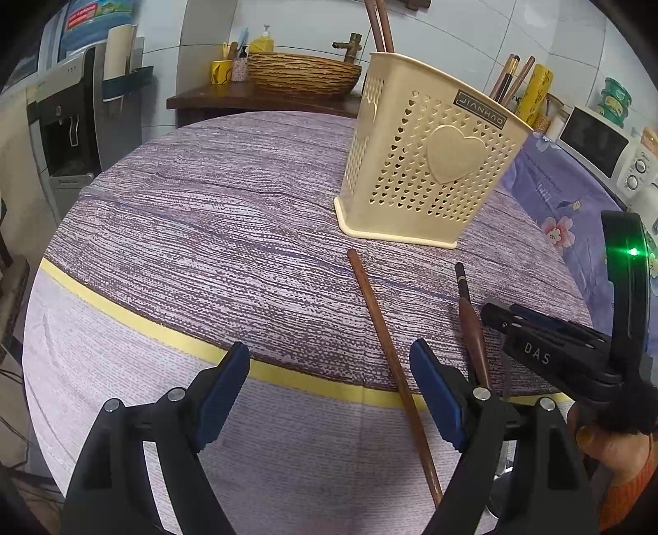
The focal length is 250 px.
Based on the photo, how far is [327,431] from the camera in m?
0.115

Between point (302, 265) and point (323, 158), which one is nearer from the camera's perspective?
point (302, 265)

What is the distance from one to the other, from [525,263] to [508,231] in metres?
0.072

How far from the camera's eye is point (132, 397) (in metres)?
0.096

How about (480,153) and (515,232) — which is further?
(515,232)

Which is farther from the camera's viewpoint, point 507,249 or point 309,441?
point 507,249

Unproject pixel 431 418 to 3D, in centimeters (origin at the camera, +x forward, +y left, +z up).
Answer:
(12.8, -6.2, -8.7)

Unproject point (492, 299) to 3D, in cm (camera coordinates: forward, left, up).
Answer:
(21.2, -16.1, -2.3)

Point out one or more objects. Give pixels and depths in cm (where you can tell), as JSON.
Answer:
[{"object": "brown chopstick", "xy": [387, 350], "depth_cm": 15.2}, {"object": "water dispenser", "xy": [70, 136]}, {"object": "table", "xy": [185, 231], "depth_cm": 17.8}, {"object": "microwave", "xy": [596, 144]}, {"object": "woven basket", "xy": [304, 74], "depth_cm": 53.5}]

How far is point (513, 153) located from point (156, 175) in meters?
0.364

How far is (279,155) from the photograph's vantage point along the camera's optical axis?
0.983 feet

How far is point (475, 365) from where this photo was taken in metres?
0.149

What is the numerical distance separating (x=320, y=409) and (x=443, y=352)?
97 millimetres

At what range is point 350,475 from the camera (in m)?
0.100

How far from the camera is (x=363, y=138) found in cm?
17.1

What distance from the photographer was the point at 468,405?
0.067 m

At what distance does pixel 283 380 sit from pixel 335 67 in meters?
0.767

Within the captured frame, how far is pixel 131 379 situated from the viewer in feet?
0.333
